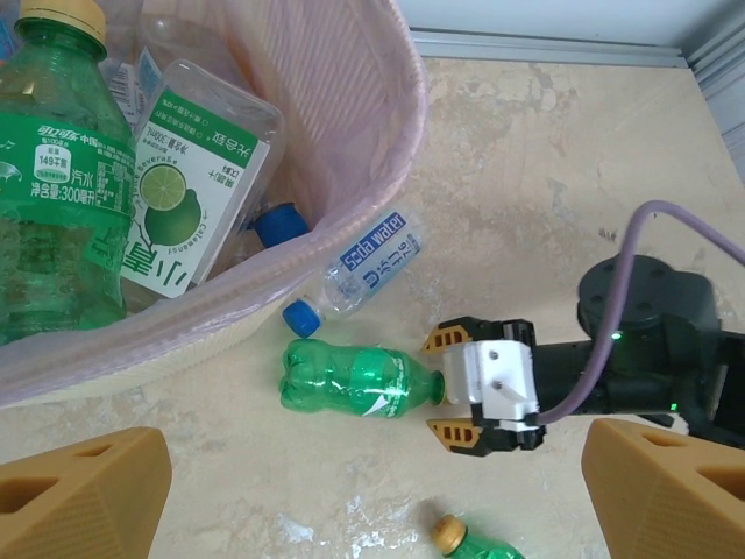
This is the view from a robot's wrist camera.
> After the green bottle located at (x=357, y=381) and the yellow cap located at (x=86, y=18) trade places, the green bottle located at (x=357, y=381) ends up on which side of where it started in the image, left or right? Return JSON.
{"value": "left"}
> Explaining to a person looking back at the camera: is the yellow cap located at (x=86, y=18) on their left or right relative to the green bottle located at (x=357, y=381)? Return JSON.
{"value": "right"}
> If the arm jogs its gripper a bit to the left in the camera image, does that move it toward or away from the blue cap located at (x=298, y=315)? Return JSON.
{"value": "toward"}
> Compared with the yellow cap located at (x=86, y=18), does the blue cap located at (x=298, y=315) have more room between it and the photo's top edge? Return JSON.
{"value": "yes"}
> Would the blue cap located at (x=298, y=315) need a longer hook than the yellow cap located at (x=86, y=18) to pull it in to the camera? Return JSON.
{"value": "yes"}
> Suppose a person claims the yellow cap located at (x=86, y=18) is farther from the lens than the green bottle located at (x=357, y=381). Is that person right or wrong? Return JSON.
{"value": "wrong"}
